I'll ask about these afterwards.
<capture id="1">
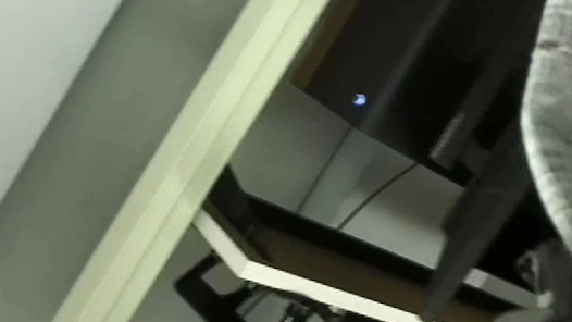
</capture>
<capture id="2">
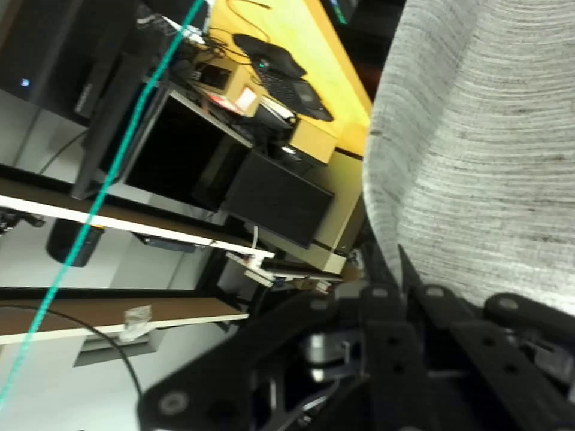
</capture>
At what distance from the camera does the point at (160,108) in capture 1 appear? 1.58 m
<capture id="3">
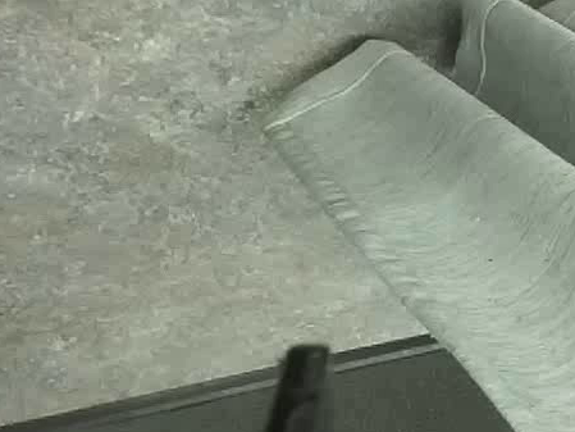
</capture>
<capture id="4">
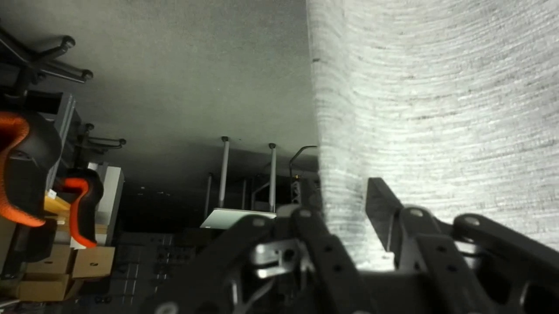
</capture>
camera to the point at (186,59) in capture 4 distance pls 2.21 m
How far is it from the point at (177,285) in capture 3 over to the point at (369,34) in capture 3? 0.53 m
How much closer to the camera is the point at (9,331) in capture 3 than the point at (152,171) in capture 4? 2.98 m
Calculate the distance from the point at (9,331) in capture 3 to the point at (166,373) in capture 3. 0.27 m
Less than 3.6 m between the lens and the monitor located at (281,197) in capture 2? yep
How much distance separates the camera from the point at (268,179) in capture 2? 2.38 m
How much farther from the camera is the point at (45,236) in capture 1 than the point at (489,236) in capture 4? 1.48 m
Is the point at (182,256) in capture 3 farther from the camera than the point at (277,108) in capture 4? nope
